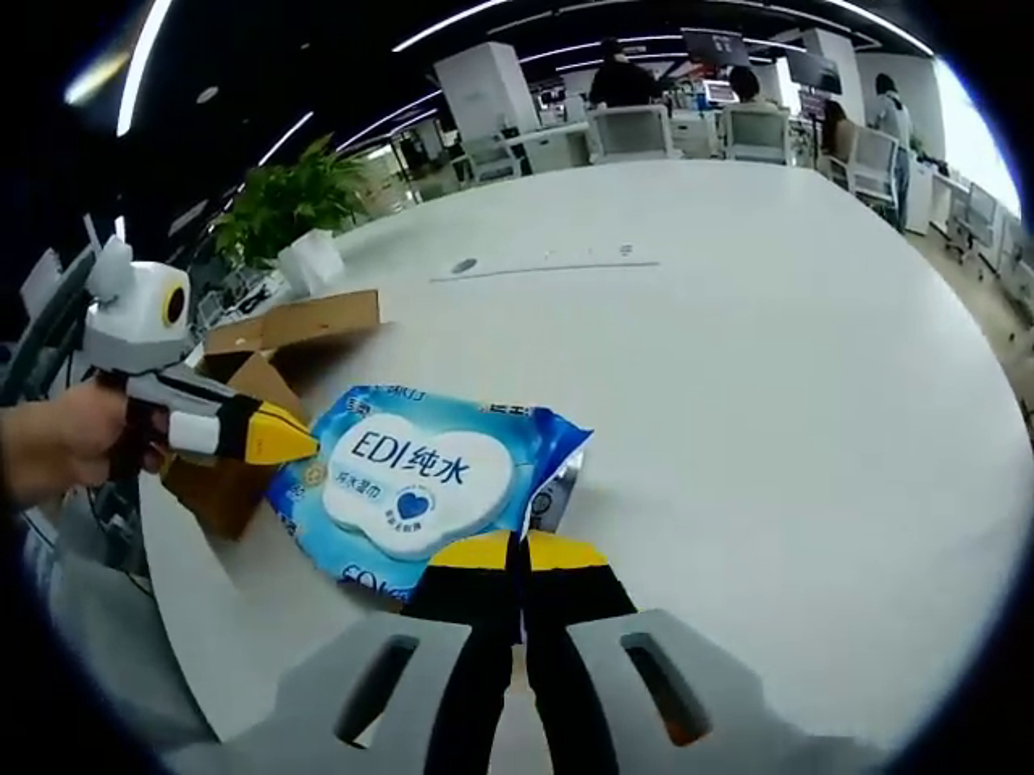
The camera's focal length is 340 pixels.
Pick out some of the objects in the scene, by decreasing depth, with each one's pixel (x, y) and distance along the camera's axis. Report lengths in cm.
office chair: [491, 160]; 273.4 cm
office chair: [626, 133]; 144.8 cm
green potted plant: [286, 218]; 51.6 cm

